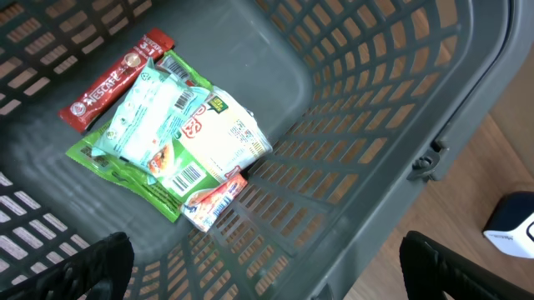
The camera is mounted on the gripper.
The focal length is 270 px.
To shrink the gap between the green packet at (100, 162) and the small red-and-white sachet at (213, 199), which way in the picture should the green packet at (100, 162) be slid, right or left?
right
Which of the pale packet at (151, 117) or the small red-and-white sachet at (213, 199) leaves more empty space between itself and the top of the image?
the small red-and-white sachet
In standard image pixel coordinates, would the check x(the red stick sachet at (113, 83)) < x(the white packet at (229, 132)) pass?
yes
